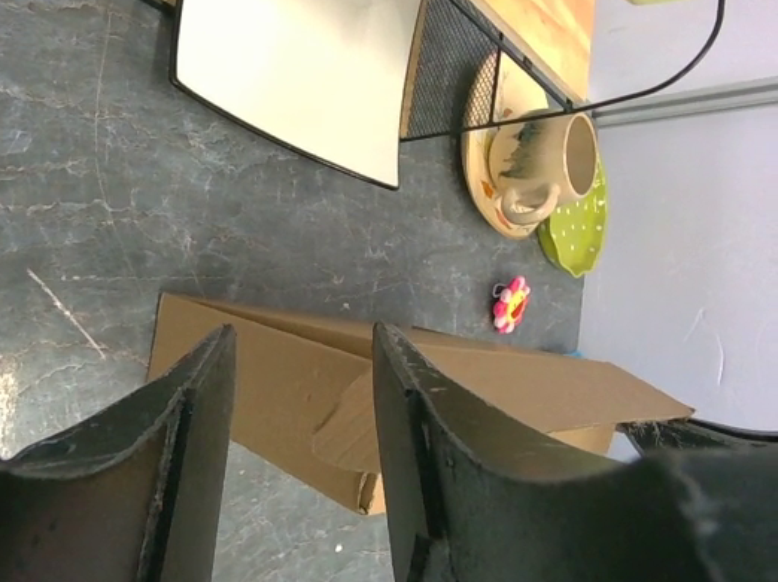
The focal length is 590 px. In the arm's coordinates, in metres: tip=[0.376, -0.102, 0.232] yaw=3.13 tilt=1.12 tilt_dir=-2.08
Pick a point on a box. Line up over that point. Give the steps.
Box: pixel (306, 387)
Going straight down, the gripper lands at: (19, 310)
Offset right in the image ≈ 0.072 m
Offset up in the image ≈ -0.032 m
Image right, in the arm's axes = (cos(yaw), sin(yaw)) = (cos(3.13), sin(3.13)) = (-1.000, 0.012)
Image up, in the arm's axes = (-sin(yaw), cos(yaw)) = (-0.012, -1.000)
Move = offset right × image right + offset up × image up = 0.072 × (-1.000, 0.012) + (-0.032) × (-0.012, -1.000) = (-0.072, 0.033) m
Target = tip + move = (0.376, -0.102) + (-0.072, 0.033) = (0.304, -0.069) m
Length of the move = √((-0.072)² + 0.033²) = 0.079 m
Lined up before the move (within 0.02 m)? 0.079 ≥ 0.02, so no
